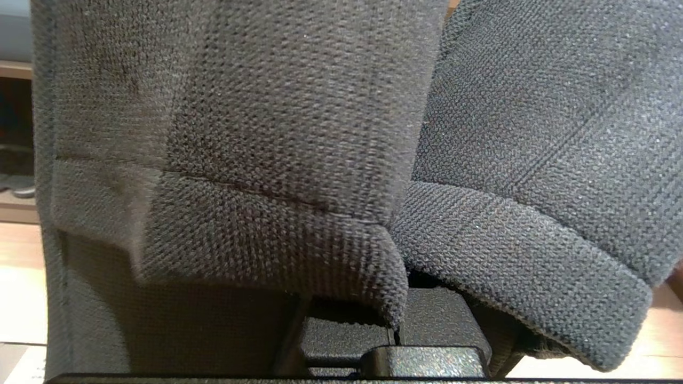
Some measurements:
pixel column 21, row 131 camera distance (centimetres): 95.4
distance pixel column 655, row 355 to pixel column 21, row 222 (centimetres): 157.5
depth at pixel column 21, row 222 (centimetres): 86.9
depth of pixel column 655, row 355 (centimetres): 78.9
